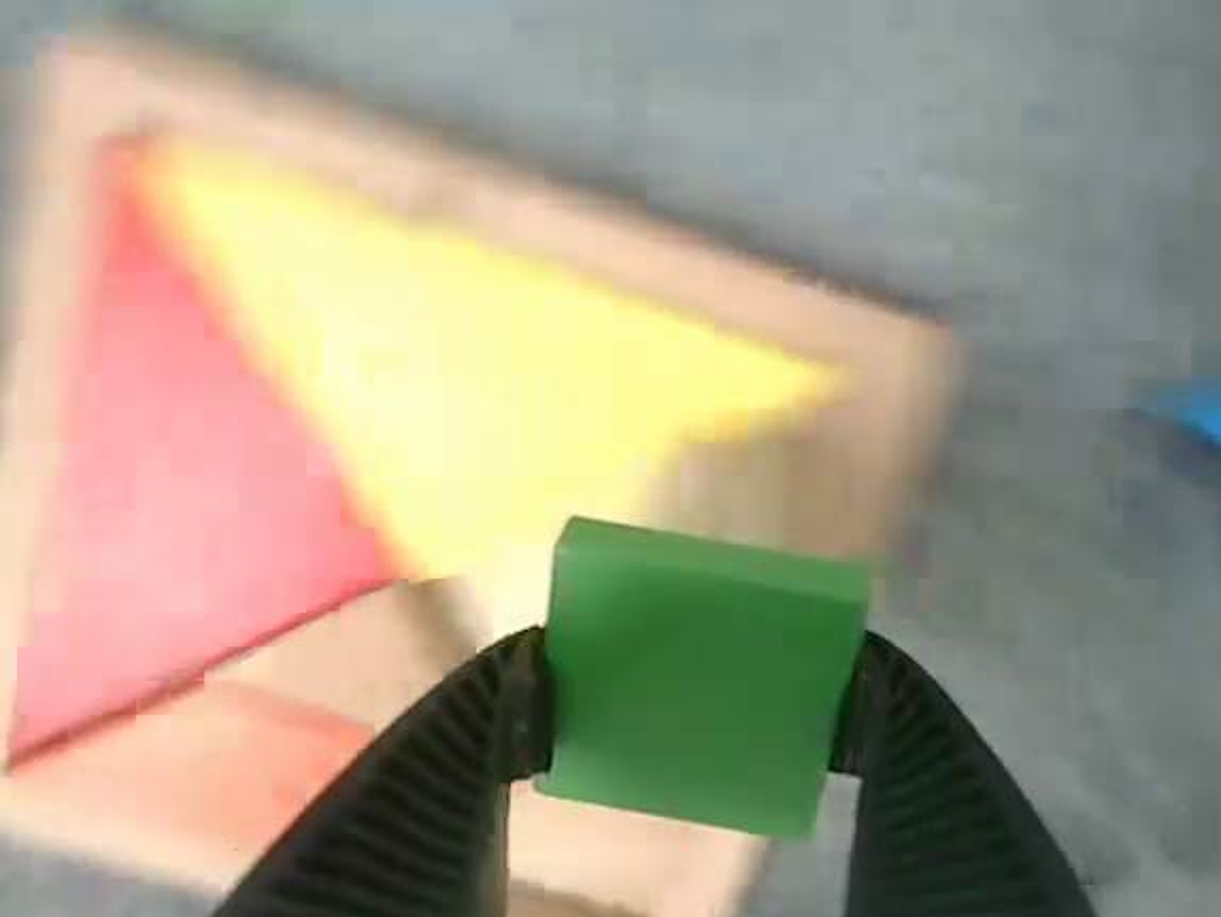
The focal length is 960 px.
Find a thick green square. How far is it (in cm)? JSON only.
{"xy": [703, 639], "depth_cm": 11.4}
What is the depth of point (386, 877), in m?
0.084
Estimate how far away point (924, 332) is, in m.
0.137
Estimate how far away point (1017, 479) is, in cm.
15.2
